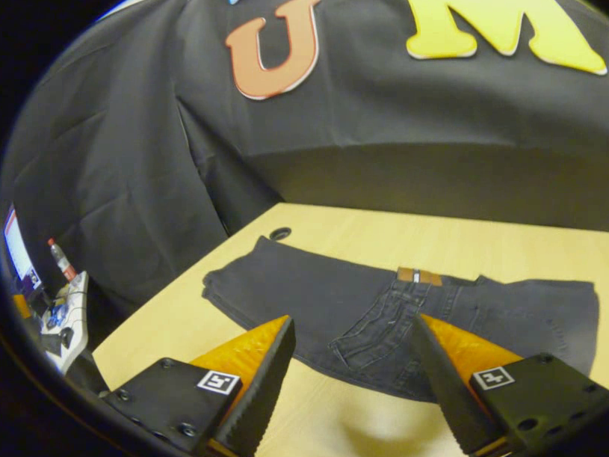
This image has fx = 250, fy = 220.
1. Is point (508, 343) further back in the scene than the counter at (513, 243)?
No.
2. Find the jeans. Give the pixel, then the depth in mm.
(393, 307), 276 mm
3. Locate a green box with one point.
I don't see any green box in this image.
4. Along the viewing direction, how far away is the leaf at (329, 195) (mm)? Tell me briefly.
I can't tell, because I don't see any leaf.
